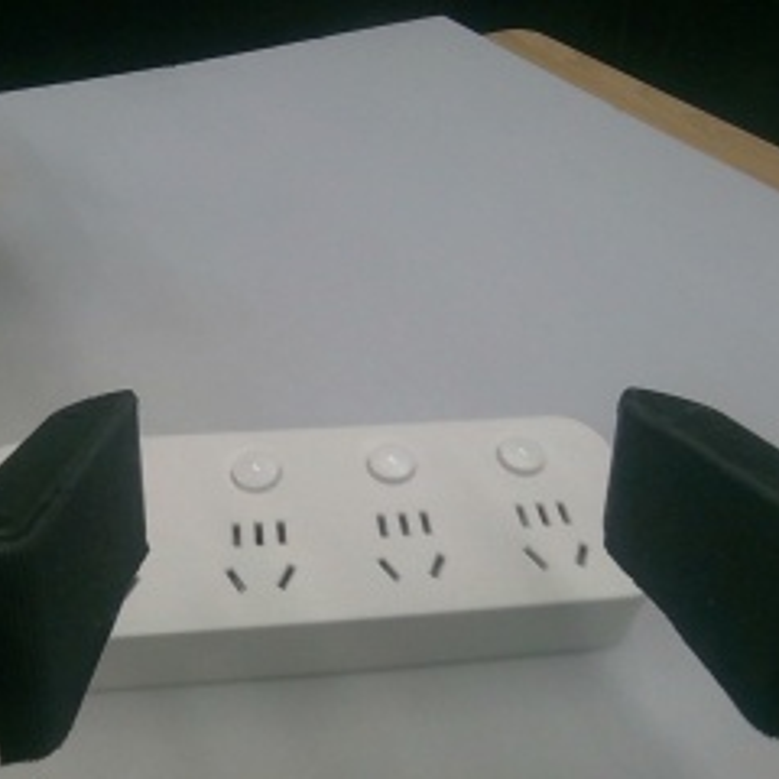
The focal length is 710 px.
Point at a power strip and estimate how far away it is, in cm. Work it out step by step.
Position in the image: (345, 537)
Opposite edges: (354, 425), (368, 665)
Apparent size = sqrt((368 - 354)^2 + (665 - 425)^2) = 240 px
True size: about 7.4 cm
Distance from the camera = focal length * true size / apparent size = 710 * 7.4 / 240 = 21.9 cm
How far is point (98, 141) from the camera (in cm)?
43.0
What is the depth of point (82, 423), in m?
0.087
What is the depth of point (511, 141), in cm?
45.3
